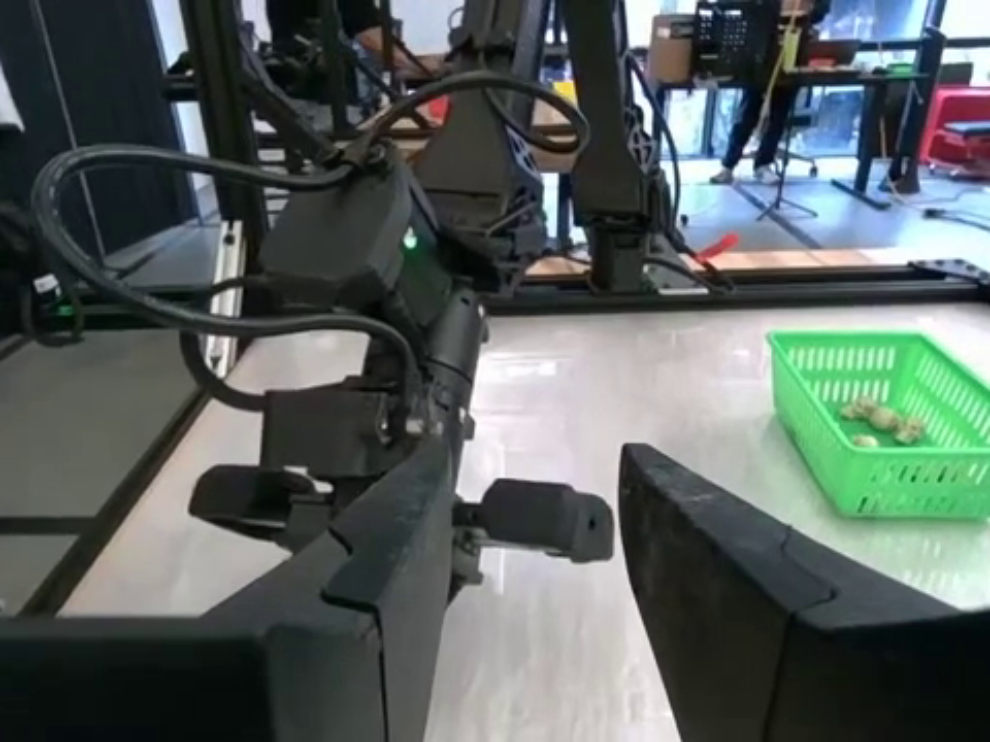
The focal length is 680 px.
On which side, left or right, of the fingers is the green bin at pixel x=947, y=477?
right
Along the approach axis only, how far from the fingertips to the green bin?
22.2 cm
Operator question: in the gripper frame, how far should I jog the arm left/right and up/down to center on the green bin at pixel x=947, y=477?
right: 23.9 cm / down: 12.5 cm
